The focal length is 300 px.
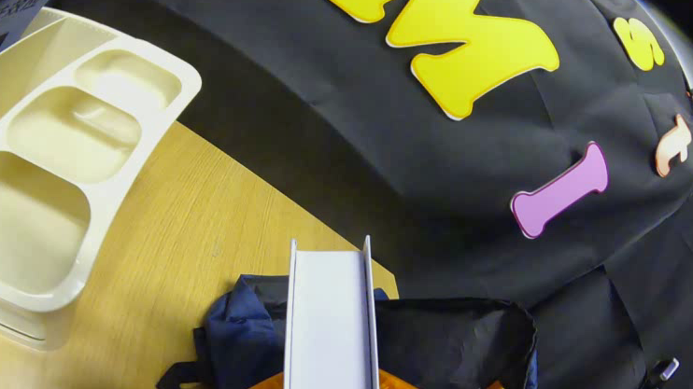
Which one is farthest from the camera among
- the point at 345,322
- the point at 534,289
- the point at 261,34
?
the point at 534,289

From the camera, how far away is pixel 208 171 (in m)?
0.436

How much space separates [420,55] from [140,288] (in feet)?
1.692

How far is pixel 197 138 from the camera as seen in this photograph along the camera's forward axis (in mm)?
459

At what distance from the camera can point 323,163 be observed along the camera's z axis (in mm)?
517

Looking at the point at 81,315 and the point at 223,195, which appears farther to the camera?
the point at 223,195

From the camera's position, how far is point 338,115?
18.33 inches

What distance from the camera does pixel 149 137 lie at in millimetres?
156

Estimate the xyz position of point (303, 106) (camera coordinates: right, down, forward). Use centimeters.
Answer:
(-6.6, -16.1, 44.9)

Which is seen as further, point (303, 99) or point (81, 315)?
point (303, 99)

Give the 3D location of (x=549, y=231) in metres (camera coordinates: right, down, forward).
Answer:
(0.445, 0.066, 0.532)

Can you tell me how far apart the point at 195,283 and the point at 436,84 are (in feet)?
1.568

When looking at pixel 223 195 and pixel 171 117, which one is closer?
pixel 171 117

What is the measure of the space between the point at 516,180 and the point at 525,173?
1.04 inches

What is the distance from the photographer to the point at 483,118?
478 millimetres

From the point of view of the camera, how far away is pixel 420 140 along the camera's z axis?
499 mm

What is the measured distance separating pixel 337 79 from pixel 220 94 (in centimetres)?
18.3

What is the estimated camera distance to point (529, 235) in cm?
54.1

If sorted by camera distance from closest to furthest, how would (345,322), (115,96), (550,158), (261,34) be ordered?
1. (345,322)
2. (115,96)
3. (261,34)
4. (550,158)

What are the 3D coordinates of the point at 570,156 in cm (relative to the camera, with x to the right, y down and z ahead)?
(46.1, -12.1, 48.2)

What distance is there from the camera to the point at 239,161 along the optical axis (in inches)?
20.19

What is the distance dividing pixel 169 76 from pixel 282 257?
1.124 ft

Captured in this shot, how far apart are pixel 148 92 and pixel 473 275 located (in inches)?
25.99
